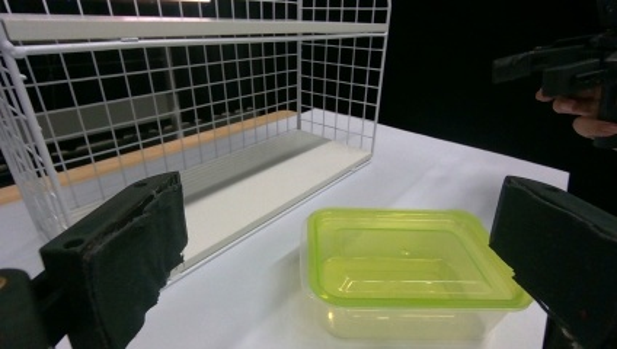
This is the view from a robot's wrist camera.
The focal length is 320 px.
**whats closer to the camera the surface at x=172, y=179 or the surface at x=211, y=300**
surface at x=172, y=179

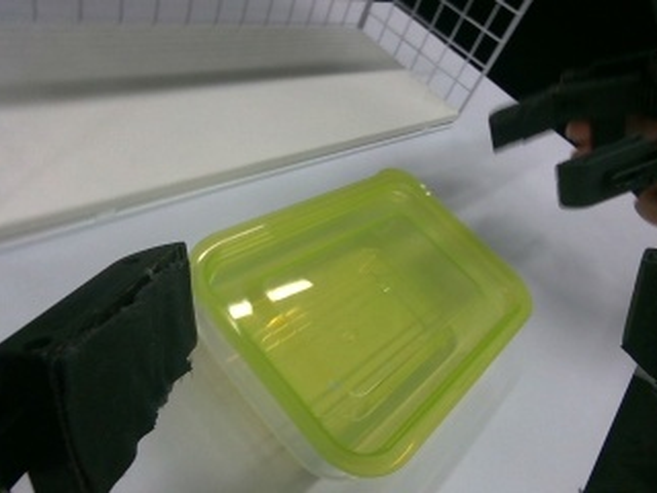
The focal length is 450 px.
**whats closer to the camera the surface at x=584, y=296 or the surface at x=157, y=261**
surface at x=157, y=261

